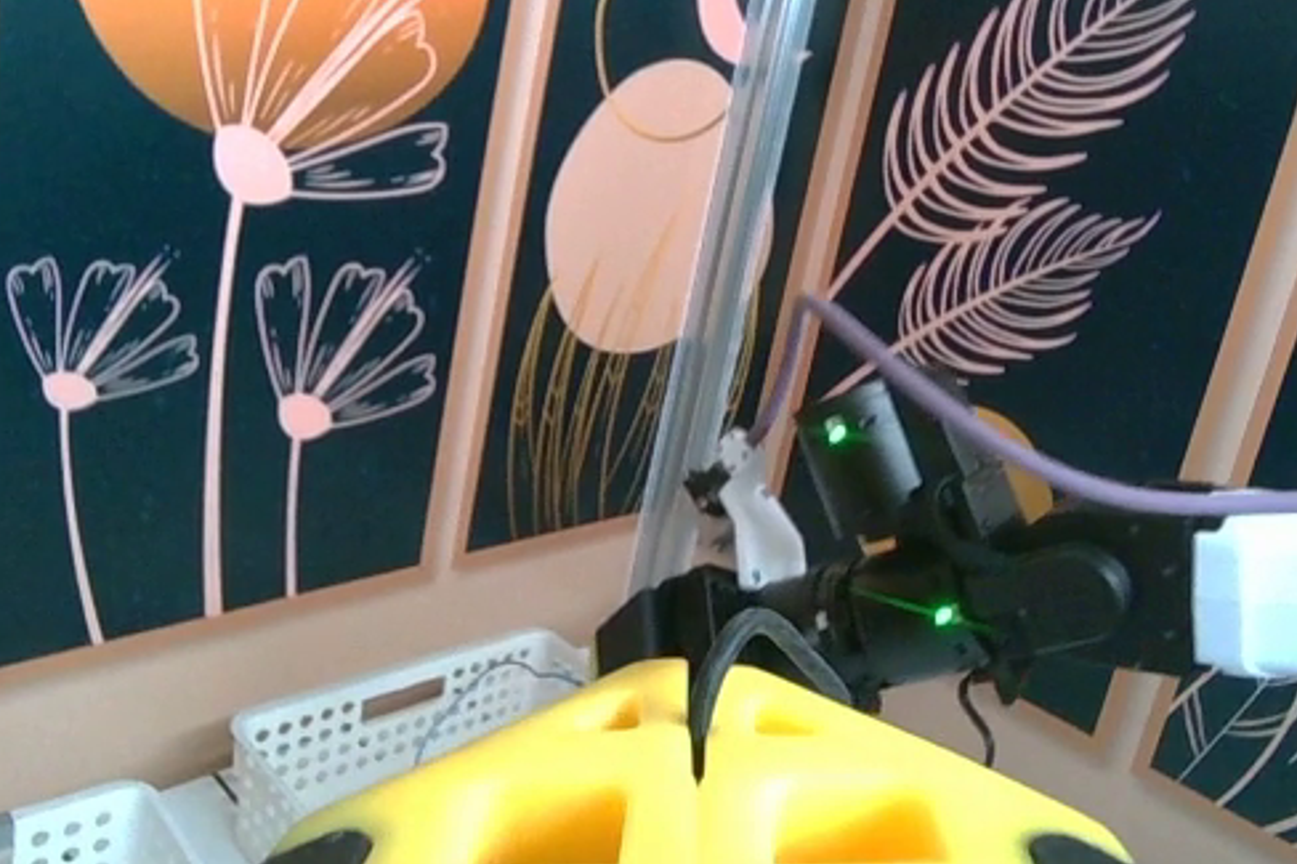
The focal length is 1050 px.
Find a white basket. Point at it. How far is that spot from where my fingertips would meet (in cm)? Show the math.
Where the fingertips would meet: pixel (691, 721), depth ≈ 9.4 cm
White basket: pixel (317, 745), depth ≈ 67.7 cm
Ahead = object depth − fingertip depth = 67.7 − 9.4 = 58.3 cm
Right of the fingertips ≈ -23.3 cm
Down from the fingertips ≈ 23.0 cm
Distance = √(ahead² + right² + down²) = √(58.3² + (-23.3)² + 23.0²) = 66.9 cm
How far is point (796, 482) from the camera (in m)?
0.931
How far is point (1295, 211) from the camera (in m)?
0.669
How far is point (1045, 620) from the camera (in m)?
0.378
